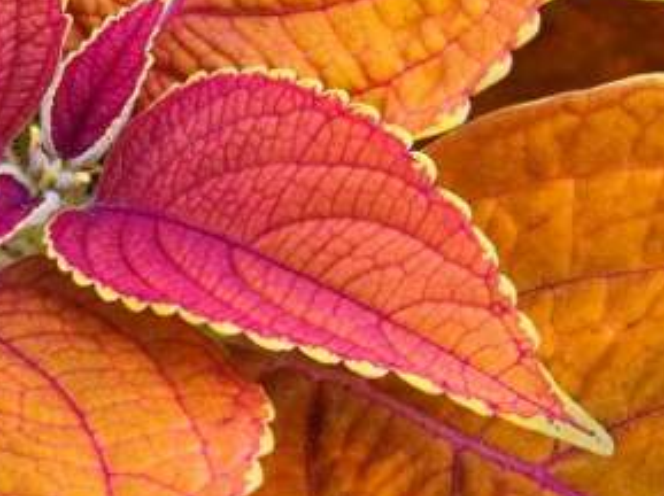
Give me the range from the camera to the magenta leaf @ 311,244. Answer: It's roughly 0.237 m from the lens.
